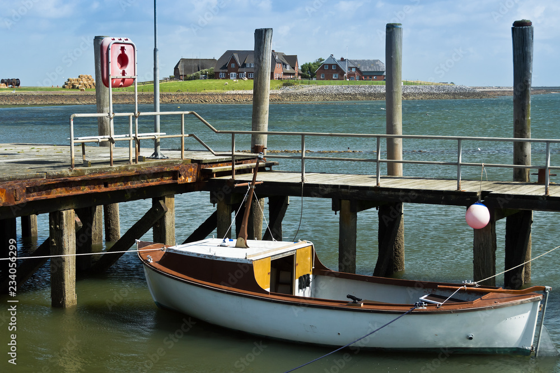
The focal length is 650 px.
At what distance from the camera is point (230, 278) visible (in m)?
10.0

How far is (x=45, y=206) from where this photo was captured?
34.7 feet

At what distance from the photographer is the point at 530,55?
1223cm

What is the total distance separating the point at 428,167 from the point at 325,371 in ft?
75.4

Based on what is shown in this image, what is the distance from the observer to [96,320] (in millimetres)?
11062

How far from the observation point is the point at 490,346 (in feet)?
29.8

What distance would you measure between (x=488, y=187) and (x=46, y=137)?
151 feet

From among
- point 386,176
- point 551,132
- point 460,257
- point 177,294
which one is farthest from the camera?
point 551,132

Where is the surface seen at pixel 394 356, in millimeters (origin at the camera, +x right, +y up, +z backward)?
(1674, -2489, -9469)

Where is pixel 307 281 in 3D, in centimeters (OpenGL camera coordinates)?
(45, -156, -1062)

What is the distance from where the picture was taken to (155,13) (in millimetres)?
15312

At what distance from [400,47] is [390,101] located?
1136 mm

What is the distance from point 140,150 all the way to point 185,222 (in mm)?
5010

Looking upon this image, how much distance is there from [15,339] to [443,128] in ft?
195

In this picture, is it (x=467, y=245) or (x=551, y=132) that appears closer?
(x=467, y=245)

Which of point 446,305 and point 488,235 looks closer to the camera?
point 446,305

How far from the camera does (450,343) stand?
30.0 feet

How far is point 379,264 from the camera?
1245 centimetres

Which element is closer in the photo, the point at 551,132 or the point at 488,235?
the point at 488,235

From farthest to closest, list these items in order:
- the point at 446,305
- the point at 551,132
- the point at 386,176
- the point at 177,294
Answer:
the point at 551,132 → the point at 386,176 → the point at 177,294 → the point at 446,305

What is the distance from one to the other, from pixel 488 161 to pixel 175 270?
26.5 metres

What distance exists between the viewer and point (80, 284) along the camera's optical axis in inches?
519

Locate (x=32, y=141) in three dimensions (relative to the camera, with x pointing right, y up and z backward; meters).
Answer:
(-17.50, 3.16, -45.75)
